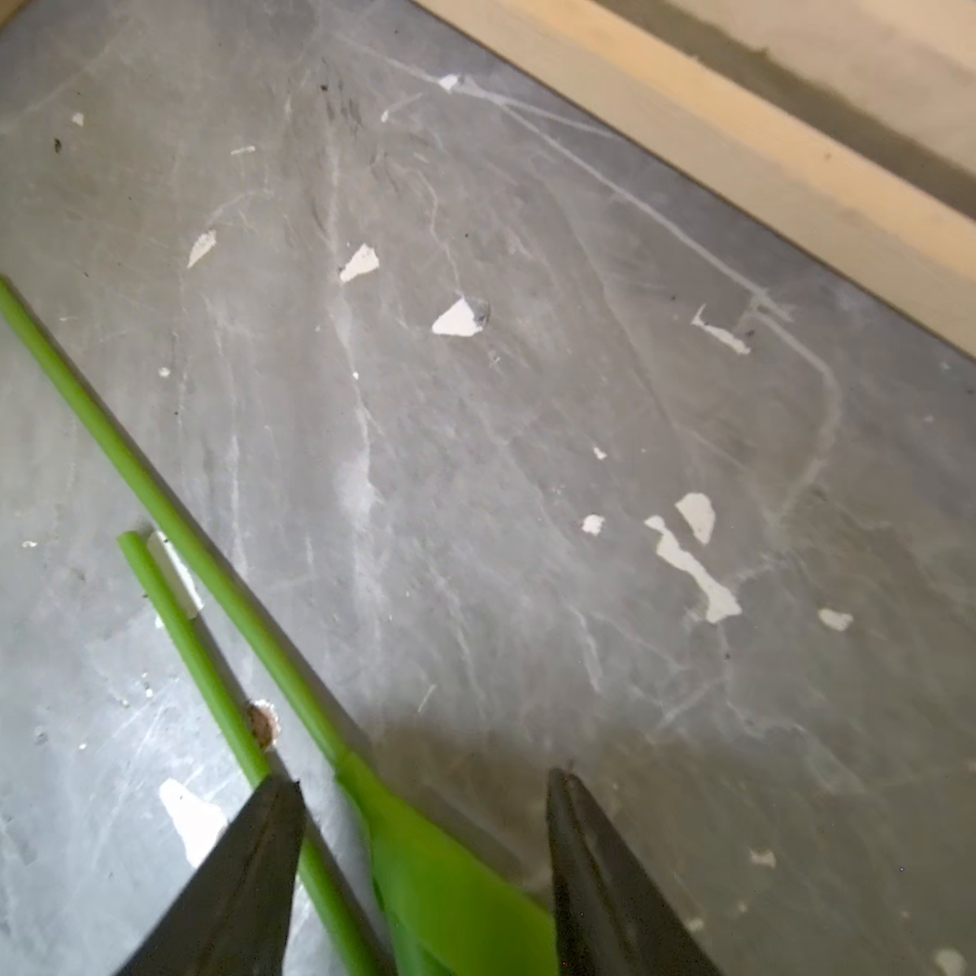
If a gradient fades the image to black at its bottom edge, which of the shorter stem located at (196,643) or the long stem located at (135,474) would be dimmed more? The shorter stem
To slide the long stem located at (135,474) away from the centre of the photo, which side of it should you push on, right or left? Right
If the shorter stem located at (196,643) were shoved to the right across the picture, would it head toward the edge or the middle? The middle
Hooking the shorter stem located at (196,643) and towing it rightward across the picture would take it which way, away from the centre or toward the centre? Toward the centre
